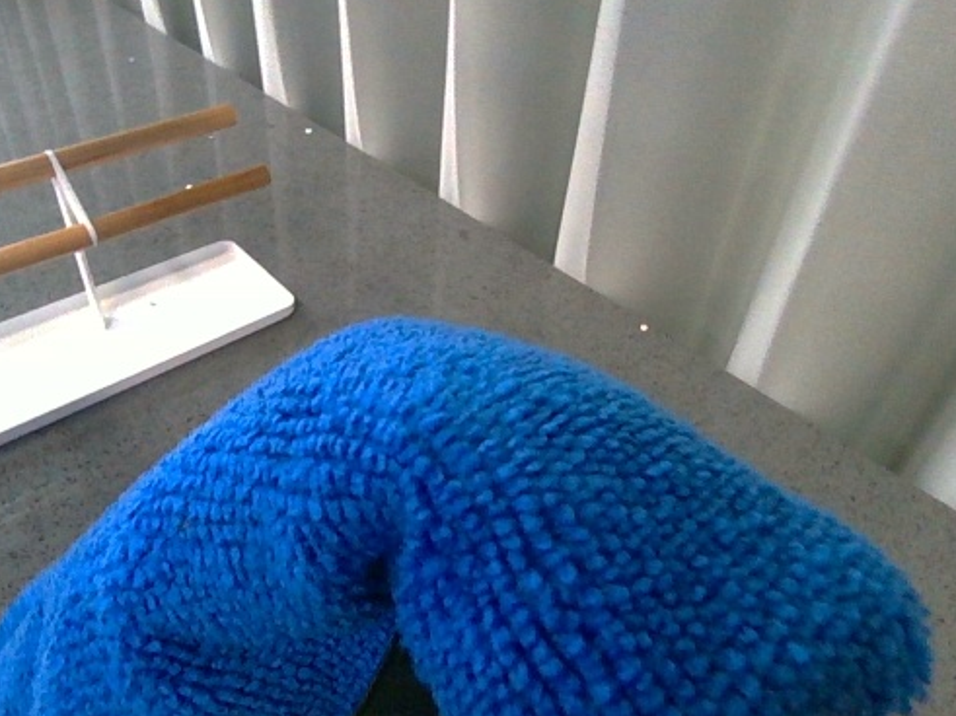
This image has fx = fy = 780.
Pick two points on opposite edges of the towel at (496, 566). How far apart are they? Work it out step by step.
True span ≈ 9.5 cm
Edge pixels: (53, 566), (890, 566)
Apparent span = 890 - 53 = 837 px
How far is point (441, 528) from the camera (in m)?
0.07
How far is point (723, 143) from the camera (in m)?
0.52
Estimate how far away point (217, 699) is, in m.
0.09
